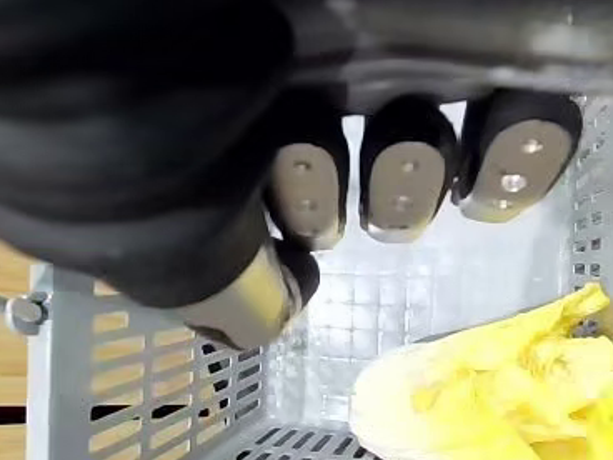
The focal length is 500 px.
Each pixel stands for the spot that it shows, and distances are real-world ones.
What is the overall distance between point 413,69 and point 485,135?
22mm

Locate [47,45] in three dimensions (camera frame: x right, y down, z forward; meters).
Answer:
(-0.023, -0.016, 0.046)

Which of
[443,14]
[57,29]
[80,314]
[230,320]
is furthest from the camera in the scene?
[80,314]

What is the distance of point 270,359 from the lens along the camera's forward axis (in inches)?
14.75

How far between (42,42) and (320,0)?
0.109 ft

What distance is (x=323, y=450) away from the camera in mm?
314

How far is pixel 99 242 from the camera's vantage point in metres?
0.064

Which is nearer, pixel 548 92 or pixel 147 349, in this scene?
pixel 548 92

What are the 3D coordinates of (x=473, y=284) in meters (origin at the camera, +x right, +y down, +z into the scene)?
(0.111, 0.036, 0.333)

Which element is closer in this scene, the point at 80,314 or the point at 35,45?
the point at 35,45

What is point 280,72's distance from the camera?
62 mm

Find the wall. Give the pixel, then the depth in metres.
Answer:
(162, 405), 0.278 metres

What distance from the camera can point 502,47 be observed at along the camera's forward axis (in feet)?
0.221

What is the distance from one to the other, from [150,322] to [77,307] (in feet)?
0.158

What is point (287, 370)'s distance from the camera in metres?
0.373

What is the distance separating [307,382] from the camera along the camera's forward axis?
14.49 inches

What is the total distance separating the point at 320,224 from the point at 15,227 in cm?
5.8

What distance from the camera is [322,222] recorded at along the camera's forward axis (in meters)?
0.105
